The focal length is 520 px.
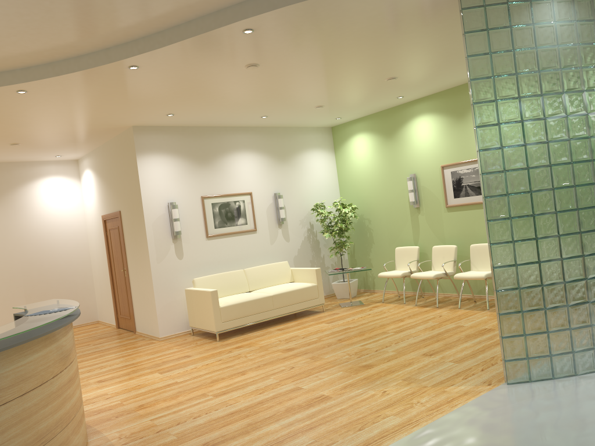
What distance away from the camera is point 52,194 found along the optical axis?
33.3 ft

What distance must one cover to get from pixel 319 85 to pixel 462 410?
453 cm

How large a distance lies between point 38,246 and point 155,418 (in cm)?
662

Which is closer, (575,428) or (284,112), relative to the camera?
(575,428)

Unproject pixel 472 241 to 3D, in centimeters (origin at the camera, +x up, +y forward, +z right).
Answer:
(-29, 813, 275)

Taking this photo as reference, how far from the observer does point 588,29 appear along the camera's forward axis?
4.43 meters

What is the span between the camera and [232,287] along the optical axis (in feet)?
27.4

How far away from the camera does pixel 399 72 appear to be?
22.3ft

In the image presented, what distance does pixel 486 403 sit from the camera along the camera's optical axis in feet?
13.2

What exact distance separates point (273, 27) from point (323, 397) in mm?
3351

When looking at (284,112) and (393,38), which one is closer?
(393,38)

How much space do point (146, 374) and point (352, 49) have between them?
174 inches

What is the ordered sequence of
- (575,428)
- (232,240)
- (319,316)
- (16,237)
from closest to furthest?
(575,428), (319,316), (232,240), (16,237)

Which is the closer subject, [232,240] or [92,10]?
[92,10]

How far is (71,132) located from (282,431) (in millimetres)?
5937

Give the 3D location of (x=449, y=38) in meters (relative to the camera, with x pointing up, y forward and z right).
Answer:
(2.00, 5.59, 1.65)

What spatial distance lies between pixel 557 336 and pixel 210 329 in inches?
187

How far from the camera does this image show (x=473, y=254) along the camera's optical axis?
7884 mm

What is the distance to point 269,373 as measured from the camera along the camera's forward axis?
557 cm

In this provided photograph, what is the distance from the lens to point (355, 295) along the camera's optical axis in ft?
32.1

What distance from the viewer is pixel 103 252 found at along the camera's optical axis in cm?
980

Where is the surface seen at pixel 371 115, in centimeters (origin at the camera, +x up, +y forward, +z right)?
(199, 954, 136)

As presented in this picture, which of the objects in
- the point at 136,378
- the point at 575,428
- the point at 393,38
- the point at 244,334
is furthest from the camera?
the point at 244,334
